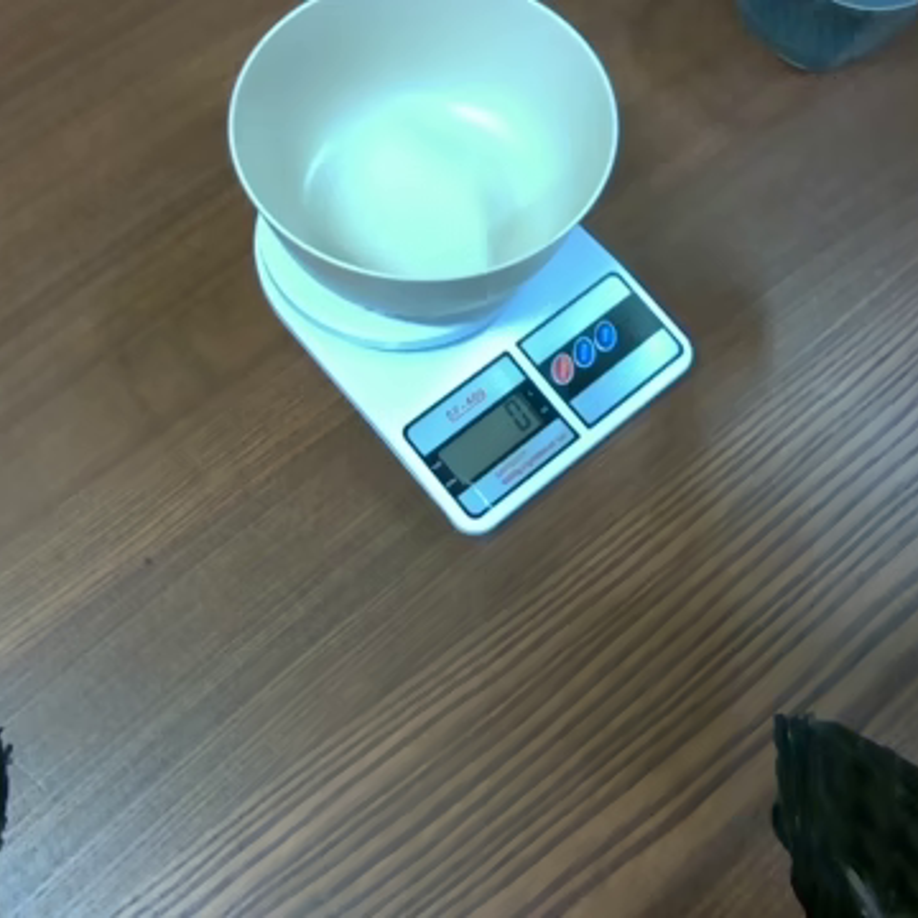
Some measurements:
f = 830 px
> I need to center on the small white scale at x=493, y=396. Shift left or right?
right
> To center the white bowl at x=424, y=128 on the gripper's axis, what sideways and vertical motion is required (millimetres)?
right by 9 / up by 39
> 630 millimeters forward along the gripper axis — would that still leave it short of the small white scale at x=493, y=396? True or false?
false
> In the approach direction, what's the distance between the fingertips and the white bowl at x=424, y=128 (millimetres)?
384
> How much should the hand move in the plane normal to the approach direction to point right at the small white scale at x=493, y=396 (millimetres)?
right by 41 / down by 74
